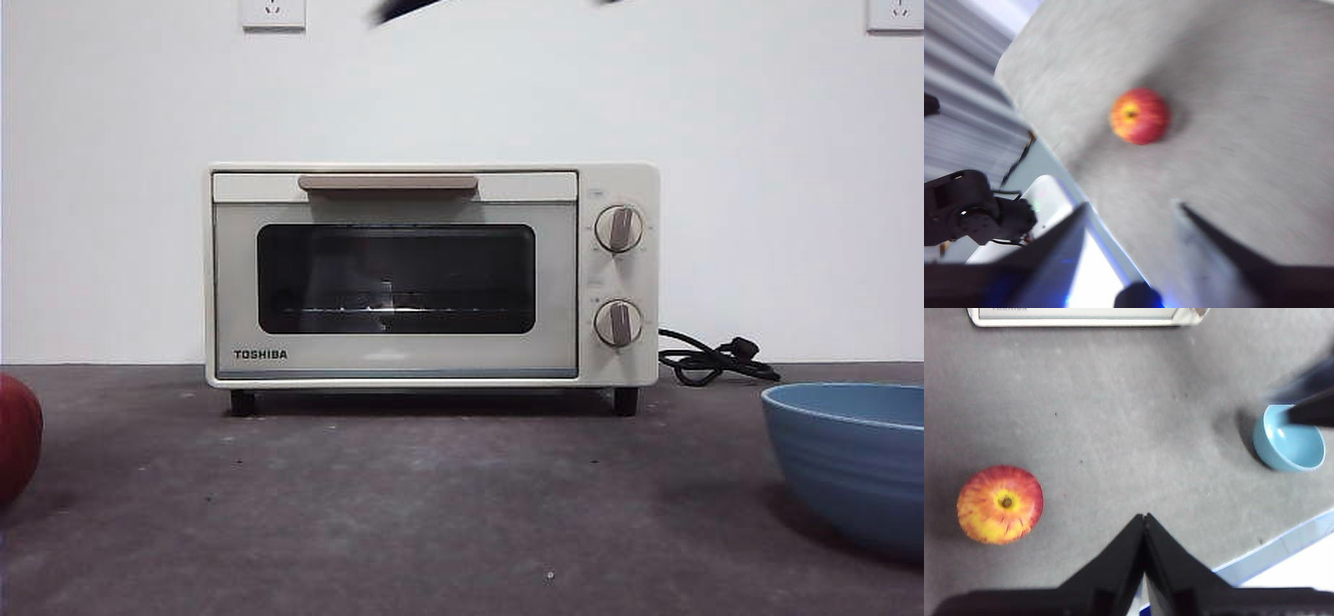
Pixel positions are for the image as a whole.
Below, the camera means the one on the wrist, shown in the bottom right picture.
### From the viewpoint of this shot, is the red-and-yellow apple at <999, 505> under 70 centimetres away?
Yes.

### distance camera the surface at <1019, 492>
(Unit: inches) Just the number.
12.0

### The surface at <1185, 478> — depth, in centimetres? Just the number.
45.8

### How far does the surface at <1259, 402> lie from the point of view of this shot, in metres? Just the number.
0.582

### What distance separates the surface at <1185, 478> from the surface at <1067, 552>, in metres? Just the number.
0.190

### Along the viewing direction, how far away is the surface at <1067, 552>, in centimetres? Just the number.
36.3

